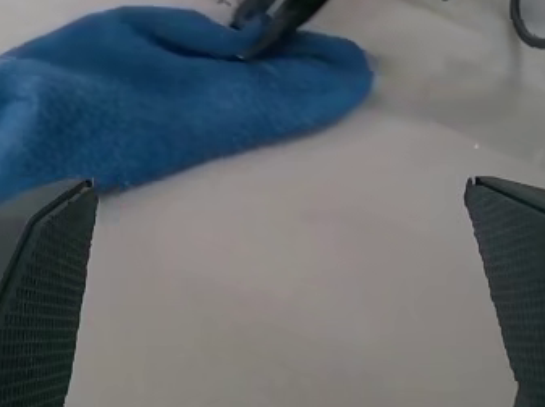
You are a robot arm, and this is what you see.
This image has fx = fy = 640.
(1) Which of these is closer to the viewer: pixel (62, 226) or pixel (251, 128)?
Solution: pixel (62, 226)
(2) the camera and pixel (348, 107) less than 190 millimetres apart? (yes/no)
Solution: no
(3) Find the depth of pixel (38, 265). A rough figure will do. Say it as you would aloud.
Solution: seventy-five millimetres
